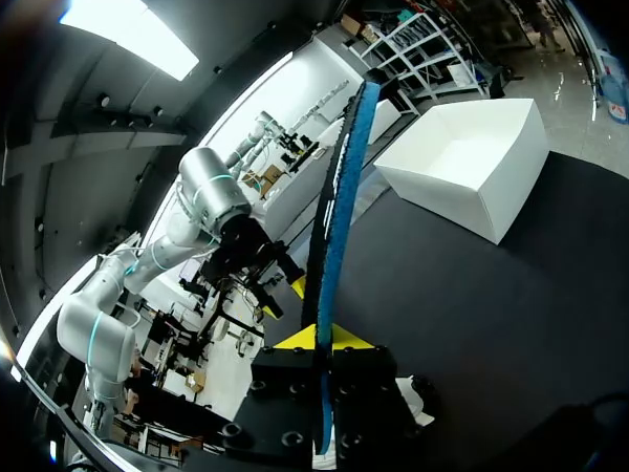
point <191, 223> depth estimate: 41 centimetres
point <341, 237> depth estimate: 9 centimetres
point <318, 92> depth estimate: 391 centimetres
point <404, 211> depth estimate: 59 centimetres
